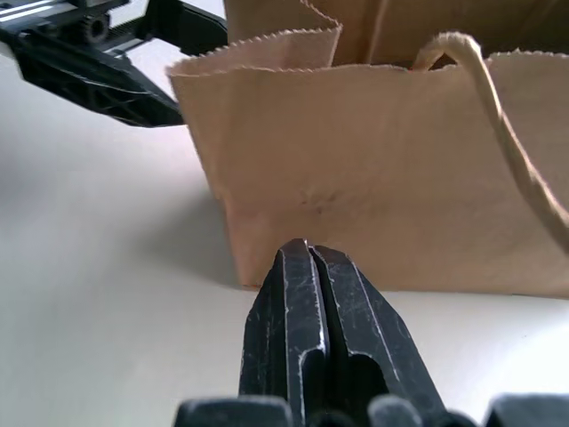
> How far away from the viewer does the spot at pixel column 327, row 188 sit? (in centimeters)
13.0 cm.
> Report the depth difference of the spot at pixel column 144, row 95 with respect to the spot at pixel column 385, row 171. (in centimeters)
2.1 cm.
> Camera-wise, the spot at pixel column 455, row 36 or the spot at pixel column 145, row 85, which is closer?
The spot at pixel column 455, row 36.
> Please report the distance between the lens and the spot at pixel column 469, row 42. (in centimeters)
8.0 cm.
> I need the actual distance from the spot at pixel column 144, row 95 to the spot at pixel column 145, row 85, not the on-screen one. (in centimeters)
0.4 cm.
> the depth at the spot at pixel column 299, row 252? (in centimeters)
7.9 cm.
> Estimate, in the real 3D scene, the distance from the spot at pixel column 469, row 42 to the spot at pixel column 327, row 188. (in centimeters)
6.4 cm.
